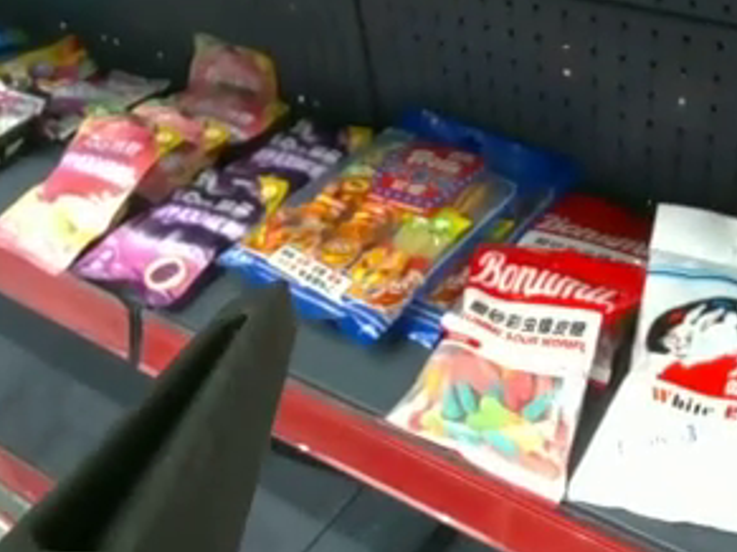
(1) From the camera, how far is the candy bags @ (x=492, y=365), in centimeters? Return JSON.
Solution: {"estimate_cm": 53.3}
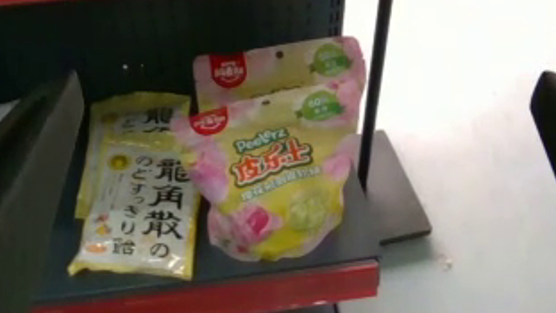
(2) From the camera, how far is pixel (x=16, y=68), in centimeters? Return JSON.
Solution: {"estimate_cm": 75.1}
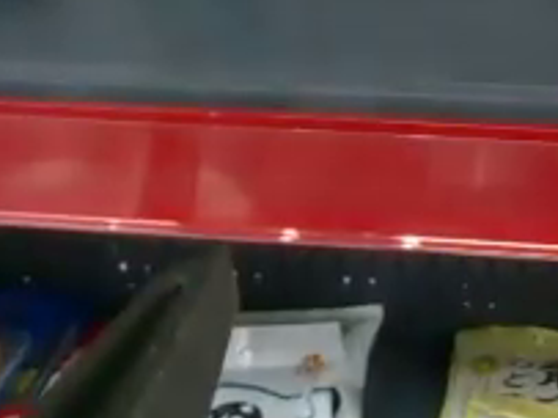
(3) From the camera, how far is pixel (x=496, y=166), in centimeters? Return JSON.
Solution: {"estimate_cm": 26.1}
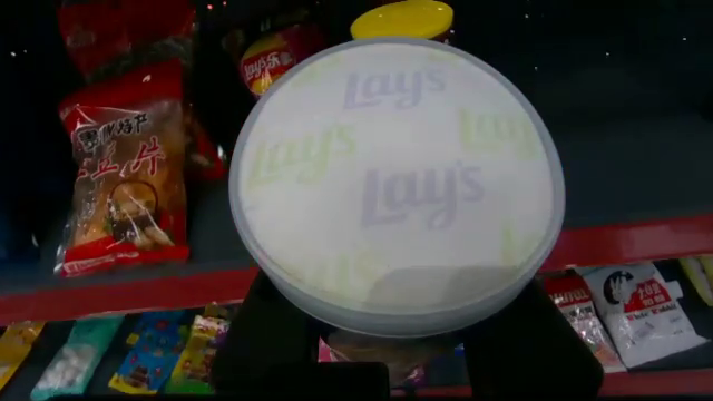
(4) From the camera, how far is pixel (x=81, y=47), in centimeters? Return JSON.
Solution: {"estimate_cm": 51.8}
